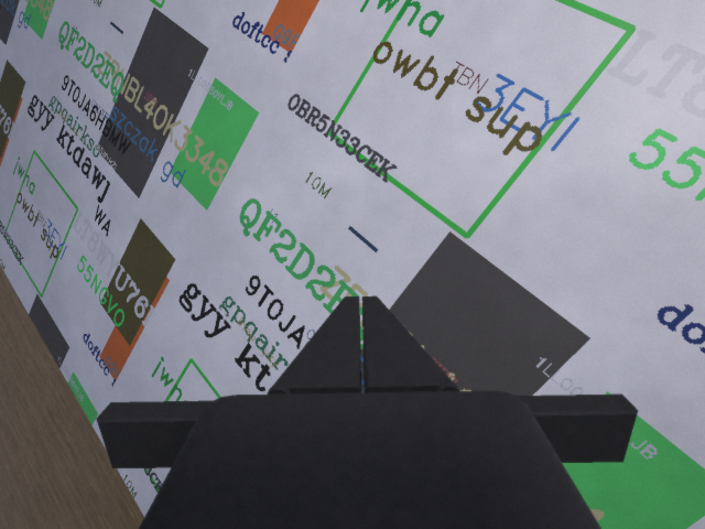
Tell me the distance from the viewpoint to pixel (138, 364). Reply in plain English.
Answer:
Pixel (138, 364) sits 31.8 centimeters from the camera.
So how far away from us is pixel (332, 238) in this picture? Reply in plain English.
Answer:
Pixel (332, 238) is at a depth of 23.0 centimeters.
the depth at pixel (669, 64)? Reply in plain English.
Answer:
The depth of pixel (669, 64) is 15.6 centimeters.
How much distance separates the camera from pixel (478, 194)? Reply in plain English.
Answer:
The camera is separated from pixel (478, 194) by 19.1 centimeters.
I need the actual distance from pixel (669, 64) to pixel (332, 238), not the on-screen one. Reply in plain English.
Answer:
Pixel (669, 64) and pixel (332, 238) are 17.2 centimeters apart.
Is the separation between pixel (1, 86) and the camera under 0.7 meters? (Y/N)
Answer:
Y.
